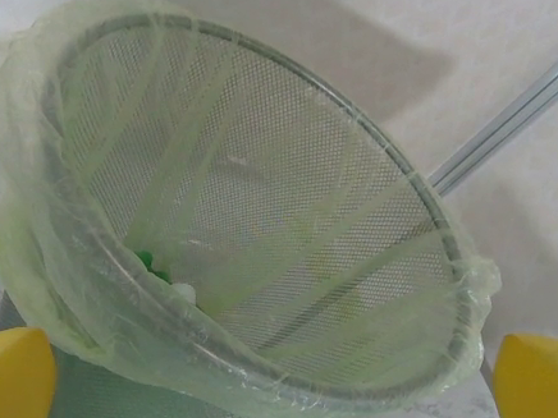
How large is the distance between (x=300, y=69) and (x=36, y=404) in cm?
32.2

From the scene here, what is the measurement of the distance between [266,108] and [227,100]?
3.2 centimetres

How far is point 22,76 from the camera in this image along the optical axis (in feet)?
0.62

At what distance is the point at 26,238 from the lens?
0.19 meters

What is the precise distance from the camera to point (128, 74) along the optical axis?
1.010 ft

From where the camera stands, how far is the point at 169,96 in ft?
1.16

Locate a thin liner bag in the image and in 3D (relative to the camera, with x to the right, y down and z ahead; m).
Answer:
(14, 101), at (-0.101, -0.041, 0.187)

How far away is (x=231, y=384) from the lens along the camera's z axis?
7.13 inches

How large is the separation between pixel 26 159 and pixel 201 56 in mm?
191

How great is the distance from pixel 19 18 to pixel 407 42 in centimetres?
45.8

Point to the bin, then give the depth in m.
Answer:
(245, 376), 0.179 m

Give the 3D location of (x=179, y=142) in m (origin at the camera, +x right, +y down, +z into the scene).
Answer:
(-0.079, -0.053, 0.395)

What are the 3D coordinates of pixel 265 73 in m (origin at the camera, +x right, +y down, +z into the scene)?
(-0.010, -0.101, 0.371)

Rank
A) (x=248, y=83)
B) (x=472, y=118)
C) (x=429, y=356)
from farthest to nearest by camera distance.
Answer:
(x=472, y=118) > (x=248, y=83) > (x=429, y=356)

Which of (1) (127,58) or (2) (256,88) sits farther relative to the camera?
(2) (256,88)

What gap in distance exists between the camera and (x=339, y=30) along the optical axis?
1.990ft

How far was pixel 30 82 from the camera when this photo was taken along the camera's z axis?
0.624ft

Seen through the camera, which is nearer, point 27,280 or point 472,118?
point 27,280

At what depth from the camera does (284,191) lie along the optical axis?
0.42m
